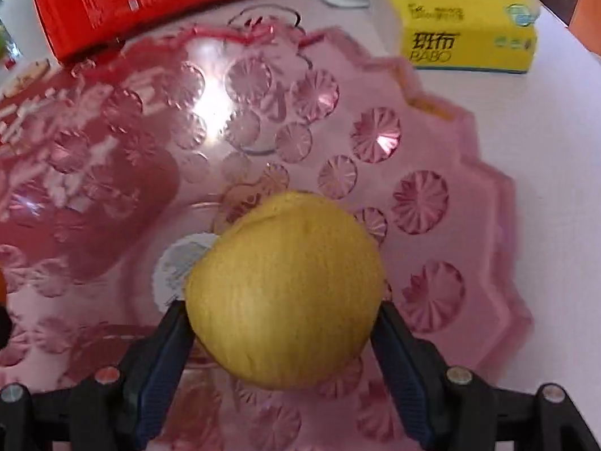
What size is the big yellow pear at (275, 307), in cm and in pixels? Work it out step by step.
Actual size ≈ 6.0 cm
Opposite edges: (216, 360), (363, 229)
Size in pixels = √((363 − 216)² + (360 − 229)²) = 197 px
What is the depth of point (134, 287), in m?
0.182
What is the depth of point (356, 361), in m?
0.128
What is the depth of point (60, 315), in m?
0.159
